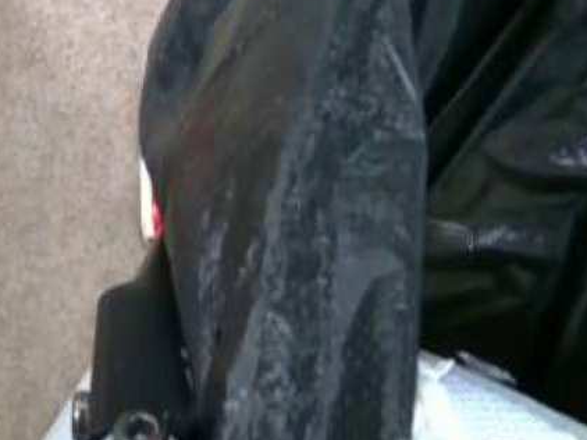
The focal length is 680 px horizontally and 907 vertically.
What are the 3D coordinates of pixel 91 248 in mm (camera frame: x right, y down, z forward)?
(-162, 17, 528)

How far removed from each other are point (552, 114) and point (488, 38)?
0.03 m

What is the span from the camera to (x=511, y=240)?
0.23 m

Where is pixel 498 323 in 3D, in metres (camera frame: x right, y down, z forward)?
(0.064, 0.026, 0.237)

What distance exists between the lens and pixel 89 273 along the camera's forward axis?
0.52m

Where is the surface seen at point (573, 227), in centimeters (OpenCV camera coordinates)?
(8.1, 0.2, 22.5)

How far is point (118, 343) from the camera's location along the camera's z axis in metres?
0.10

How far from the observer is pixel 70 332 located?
482 mm

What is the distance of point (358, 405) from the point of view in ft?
0.28

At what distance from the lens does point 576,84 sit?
20.2 cm

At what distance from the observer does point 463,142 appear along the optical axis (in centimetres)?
20.6

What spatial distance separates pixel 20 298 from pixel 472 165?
362mm

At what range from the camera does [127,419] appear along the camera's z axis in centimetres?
8.9

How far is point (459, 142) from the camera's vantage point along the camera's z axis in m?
0.20
